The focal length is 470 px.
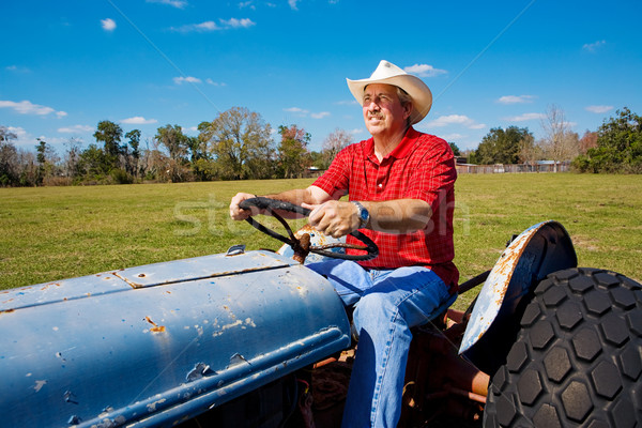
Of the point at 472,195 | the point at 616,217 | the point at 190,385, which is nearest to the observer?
the point at 190,385

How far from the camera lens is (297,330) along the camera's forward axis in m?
1.66

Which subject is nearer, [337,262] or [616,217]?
[337,262]

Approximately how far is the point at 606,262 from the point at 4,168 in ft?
188

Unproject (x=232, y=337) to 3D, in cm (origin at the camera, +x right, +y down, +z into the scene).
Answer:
(-28, 39, 149)

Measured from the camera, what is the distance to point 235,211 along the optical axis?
247 centimetres

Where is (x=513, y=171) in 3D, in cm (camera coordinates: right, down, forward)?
(2768, -609, 6725)

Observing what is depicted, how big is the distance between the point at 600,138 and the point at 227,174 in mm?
39604

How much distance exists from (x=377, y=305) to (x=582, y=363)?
786 millimetres

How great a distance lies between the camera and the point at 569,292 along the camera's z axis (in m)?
1.83

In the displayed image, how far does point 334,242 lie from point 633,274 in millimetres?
4976

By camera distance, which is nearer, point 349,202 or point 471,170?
point 349,202

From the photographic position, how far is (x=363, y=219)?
203 centimetres

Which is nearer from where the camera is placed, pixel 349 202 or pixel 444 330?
pixel 349 202

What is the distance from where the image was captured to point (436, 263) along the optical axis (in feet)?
8.58

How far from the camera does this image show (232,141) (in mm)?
56688

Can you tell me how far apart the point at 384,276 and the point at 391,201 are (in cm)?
45

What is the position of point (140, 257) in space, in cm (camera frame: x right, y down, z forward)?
(-293, 70, 757)

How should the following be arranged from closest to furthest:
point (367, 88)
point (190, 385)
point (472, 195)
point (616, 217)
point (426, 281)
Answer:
point (190, 385) < point (426, 281) < point (367, 88) < point (616, 217) < point (472, 195)

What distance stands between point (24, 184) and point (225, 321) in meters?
55.6

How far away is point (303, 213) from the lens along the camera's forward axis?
2236mm

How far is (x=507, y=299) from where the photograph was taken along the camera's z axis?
194cm

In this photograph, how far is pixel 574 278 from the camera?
189cm
